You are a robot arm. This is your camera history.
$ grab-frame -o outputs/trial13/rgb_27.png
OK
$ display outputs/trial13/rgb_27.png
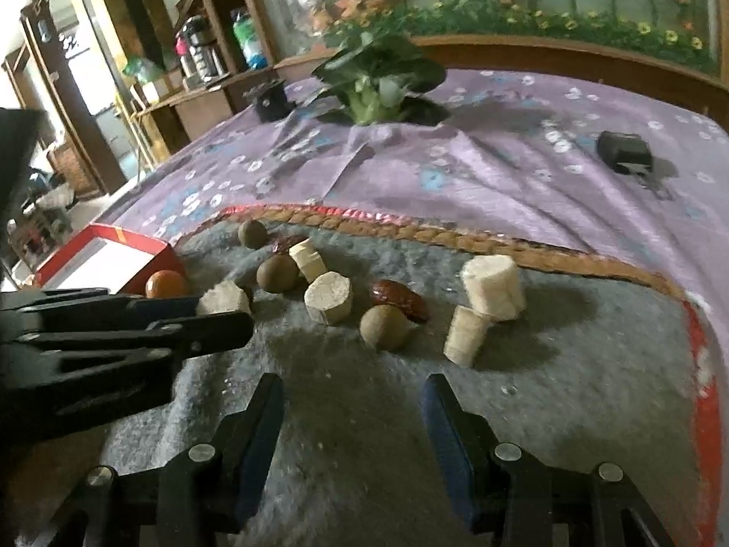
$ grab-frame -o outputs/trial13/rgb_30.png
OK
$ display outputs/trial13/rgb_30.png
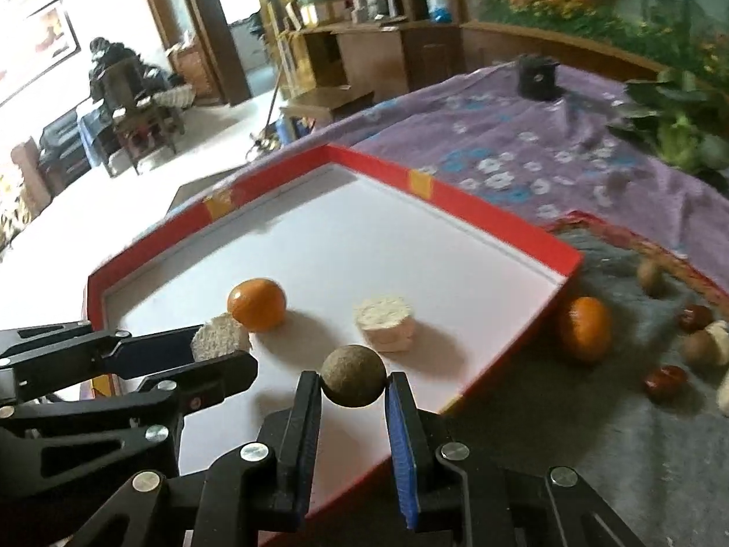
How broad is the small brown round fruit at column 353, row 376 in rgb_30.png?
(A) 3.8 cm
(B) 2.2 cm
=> (B)
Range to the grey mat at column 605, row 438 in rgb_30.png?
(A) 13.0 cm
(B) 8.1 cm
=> (A)
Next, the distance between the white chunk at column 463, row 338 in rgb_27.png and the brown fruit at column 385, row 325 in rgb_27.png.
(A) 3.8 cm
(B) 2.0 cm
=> (A)
